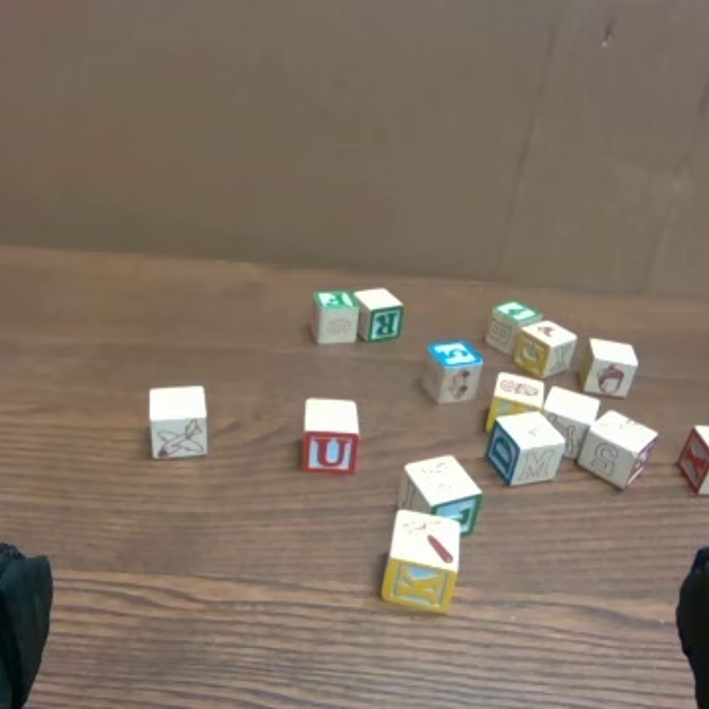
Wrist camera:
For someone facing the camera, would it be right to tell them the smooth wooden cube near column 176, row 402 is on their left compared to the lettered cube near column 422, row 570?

no

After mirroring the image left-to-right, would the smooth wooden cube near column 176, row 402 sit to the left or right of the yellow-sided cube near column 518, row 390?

right

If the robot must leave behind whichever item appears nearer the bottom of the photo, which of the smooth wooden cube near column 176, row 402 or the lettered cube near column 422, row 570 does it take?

the smooth wooden cube

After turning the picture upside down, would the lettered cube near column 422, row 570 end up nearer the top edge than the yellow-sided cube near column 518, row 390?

yes

